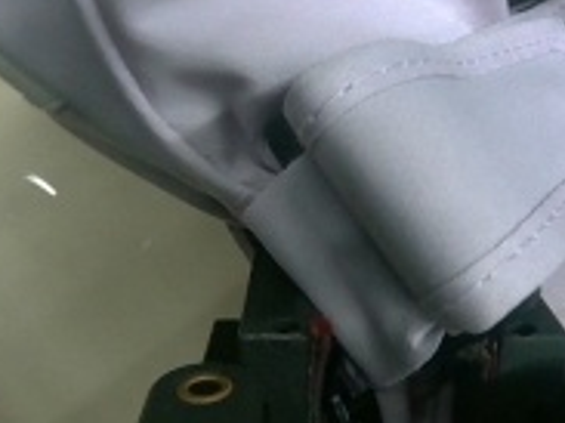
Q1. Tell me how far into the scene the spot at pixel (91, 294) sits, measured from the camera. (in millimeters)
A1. about 254 millimeters

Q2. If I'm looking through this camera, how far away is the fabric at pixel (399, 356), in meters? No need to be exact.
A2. about 0.08 meters

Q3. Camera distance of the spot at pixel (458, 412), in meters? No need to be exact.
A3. about 0.08 meters

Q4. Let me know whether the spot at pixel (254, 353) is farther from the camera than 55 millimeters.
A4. yes

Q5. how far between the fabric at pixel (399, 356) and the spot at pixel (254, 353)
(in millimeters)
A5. about 18 millimeters

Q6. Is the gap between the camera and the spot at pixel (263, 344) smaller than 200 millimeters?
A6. yes

